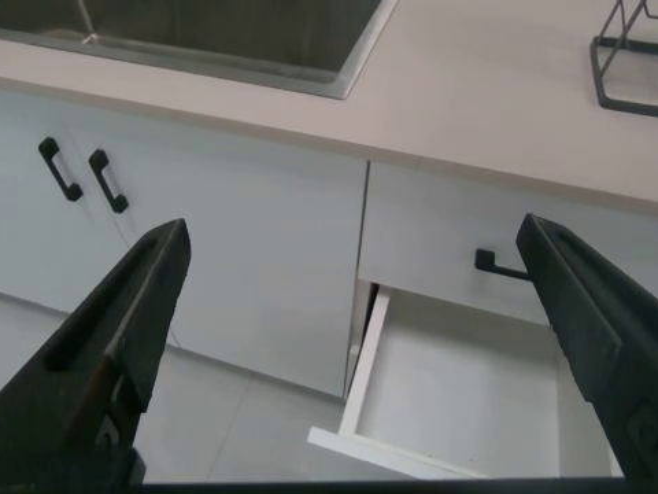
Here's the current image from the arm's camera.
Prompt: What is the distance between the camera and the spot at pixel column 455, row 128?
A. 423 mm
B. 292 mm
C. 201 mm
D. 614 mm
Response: A

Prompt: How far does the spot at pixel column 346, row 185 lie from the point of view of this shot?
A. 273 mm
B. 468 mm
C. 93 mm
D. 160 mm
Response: B

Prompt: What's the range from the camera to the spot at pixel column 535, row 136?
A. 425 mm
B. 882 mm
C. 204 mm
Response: A

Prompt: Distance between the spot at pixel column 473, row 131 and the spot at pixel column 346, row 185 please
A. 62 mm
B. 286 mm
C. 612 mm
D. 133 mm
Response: D

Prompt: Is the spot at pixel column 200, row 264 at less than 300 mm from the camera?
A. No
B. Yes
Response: A

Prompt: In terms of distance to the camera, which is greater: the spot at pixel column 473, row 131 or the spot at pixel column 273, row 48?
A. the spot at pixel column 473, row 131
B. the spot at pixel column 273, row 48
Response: B

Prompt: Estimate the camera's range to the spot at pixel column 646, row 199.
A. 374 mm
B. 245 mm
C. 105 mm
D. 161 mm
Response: A

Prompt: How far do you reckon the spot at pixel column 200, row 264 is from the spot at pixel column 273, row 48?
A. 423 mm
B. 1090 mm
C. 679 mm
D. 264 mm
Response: A

